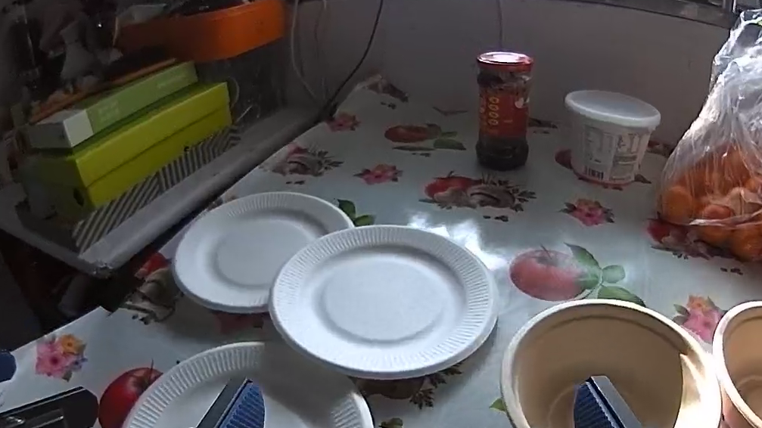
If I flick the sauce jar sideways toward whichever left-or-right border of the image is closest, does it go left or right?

right

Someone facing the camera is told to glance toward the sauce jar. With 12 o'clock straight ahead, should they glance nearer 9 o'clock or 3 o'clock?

9 o'clock

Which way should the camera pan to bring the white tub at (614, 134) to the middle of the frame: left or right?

right

